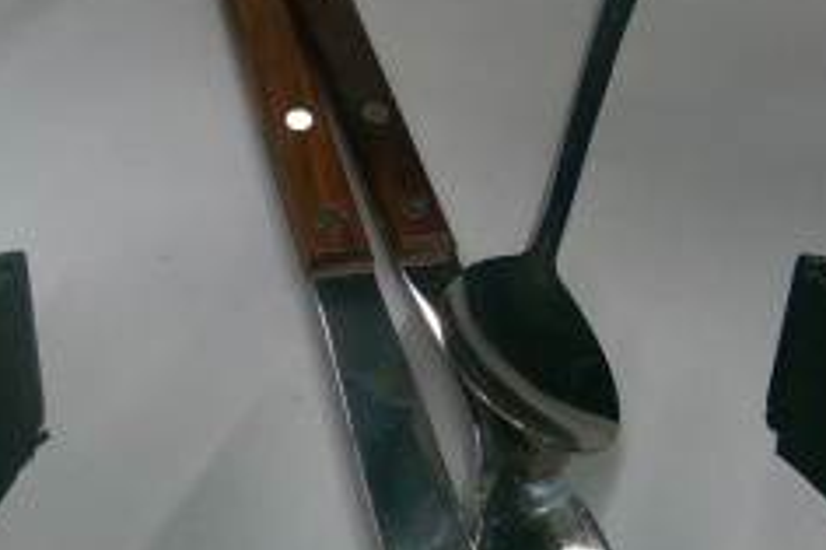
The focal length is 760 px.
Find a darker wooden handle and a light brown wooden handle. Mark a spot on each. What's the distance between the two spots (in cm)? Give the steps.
Darker wooden handle: at (341, 47), depth ≈ 18.2 cm
Light brown wooden handle: at (320, 201), depth ≈ 15.4 cm
Gap across the image ≈ 3.8 cm
Depth gap = 18.2 - 15.4 = 2.8 cm
Straight-line distance = √(gap across the image² + depth gap²) = √(3.8² + 2.8²) = 4.7 cm
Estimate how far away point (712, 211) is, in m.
0.176
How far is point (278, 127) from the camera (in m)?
0.165
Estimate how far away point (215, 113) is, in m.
0.180
